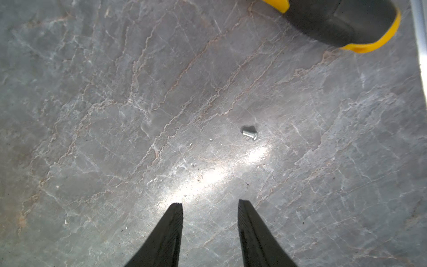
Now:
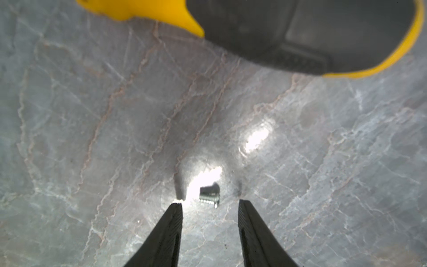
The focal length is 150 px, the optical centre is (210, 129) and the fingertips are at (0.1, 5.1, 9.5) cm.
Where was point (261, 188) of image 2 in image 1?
[287, 136]
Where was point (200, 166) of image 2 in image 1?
[249, 107]
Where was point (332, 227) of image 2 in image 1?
[331, 186]
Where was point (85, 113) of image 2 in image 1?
[188, 50]
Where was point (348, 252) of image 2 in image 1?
[341, 215]
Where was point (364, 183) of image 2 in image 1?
[359, 149]
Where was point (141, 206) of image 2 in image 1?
[197, 132]
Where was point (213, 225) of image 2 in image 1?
[244, 162]
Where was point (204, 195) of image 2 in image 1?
[246, 131]
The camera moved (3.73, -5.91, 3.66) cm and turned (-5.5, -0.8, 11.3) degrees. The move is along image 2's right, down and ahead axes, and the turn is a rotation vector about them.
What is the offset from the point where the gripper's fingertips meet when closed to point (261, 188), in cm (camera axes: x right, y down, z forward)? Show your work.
Match in image 1: (287, 136)
Lens distortion: small
With the camera's turn undone = (287, 136) rotated by (5.5, 0.8, -11.3) degrees = (289, 106)
Disparity in y = 106 - 188 = -82 px
Pixels from centre = 106 - 129 = -23 px
Depth = (focal length * move down - pixels from centre * move ahead) / disparity = (150 * (-5.91) - (-23) * 3.66) / (-82) = (-886.5 - (-84.18)) / (-82) = -802.32 / (-82) = 9.8 cm
Right of the camera ~ 3.4 cm
Down from the camera ~ 3.6 cm
Offset = (right, down, depth) - fingertips = (3.4, 3.6, 9.8) - (0.1, 5.1, 9.5) = (3.3, -1.5, 0.3) cm
Between the fingers? maybe
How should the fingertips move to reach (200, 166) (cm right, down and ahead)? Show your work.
Match in image 1: (249, 107)
Lens distortion: small
With the camera's turn undone = (249, 107) rotated by (5.5, 0.8, -11.3) degrees = (245, 84)
Disparity in y = 84 - 166 = -82 px
Pixels from centre = 84 - 129 = -45 px
Depth = (focal length * move down - pixels from centre * move ahead) / disparity = (150 * (-5.91) - (-45) * 3.66) / (-82) = (-886.5 - (-164.7)) / (-82) = -721.8 / (-82) = 8.8 cm
Right of the camera ~ -0.6 cm
Down from the camera ~ 2.0 cm
Offset = (right, down, depth) - fingertips = (-0.6, 2.0, 8.8) - (0.1, 5.1, 9.5) = (-0.7, -3.1, -0.7) cm
Between the fingers? no
